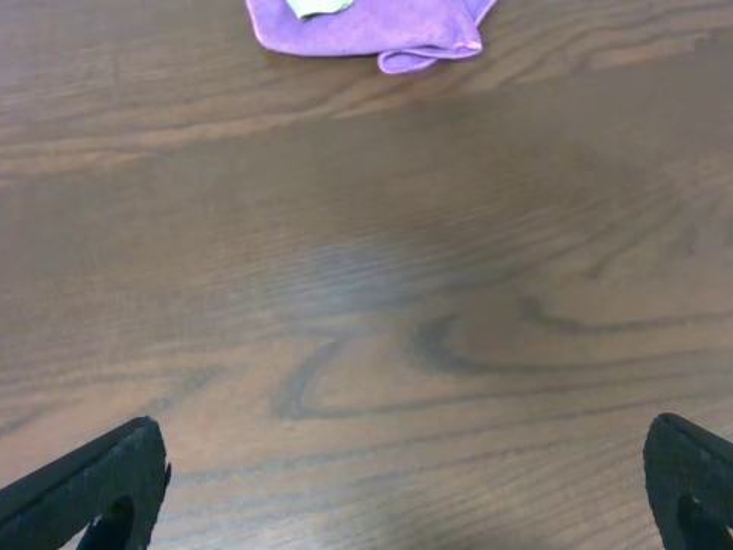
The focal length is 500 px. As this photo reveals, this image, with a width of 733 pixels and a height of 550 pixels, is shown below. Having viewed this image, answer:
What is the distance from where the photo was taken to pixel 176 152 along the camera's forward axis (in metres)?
0.393

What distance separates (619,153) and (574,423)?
21.1 centimetres

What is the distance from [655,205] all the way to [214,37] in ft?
1.277

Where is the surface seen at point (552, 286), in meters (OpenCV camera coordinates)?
(0.129, 0.008, 0.335)

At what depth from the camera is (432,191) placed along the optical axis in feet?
1.205

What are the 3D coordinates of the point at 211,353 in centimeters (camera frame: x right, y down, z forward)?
(-10.0, 5.1, 33.0)

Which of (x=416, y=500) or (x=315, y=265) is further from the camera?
(x=315, y=265)

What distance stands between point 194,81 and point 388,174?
18.6 centimetres

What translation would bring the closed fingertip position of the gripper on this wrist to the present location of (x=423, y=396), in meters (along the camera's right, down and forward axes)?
(0.031, 0.043, 0.218)

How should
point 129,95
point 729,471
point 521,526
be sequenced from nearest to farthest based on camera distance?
point 729,471 < point 521,526 < point 129,95

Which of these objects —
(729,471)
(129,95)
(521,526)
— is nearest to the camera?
(729,471)

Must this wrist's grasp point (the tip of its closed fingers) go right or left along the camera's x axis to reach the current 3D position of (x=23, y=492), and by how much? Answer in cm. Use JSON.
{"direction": "left", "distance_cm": 5.3}

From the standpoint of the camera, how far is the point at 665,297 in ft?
1.074

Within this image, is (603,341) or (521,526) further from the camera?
(603,341)

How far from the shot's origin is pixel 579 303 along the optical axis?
1.081 ft

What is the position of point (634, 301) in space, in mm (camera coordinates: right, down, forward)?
(184, 18, 328)

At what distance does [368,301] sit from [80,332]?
0.634 ft

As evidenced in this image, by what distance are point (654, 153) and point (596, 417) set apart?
21.2cm

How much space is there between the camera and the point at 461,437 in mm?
302

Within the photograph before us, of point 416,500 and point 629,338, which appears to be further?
point 629,338

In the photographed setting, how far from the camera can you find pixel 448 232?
13.95 inches

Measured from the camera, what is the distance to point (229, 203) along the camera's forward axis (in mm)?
372

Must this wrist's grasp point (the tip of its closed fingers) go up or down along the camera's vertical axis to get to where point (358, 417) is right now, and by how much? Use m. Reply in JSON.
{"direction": "down", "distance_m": 0.055}

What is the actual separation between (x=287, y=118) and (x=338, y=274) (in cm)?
14.2

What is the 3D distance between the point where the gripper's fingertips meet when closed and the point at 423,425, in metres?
0.222

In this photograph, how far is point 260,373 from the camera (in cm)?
32.4

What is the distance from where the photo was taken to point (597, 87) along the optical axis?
396 mm
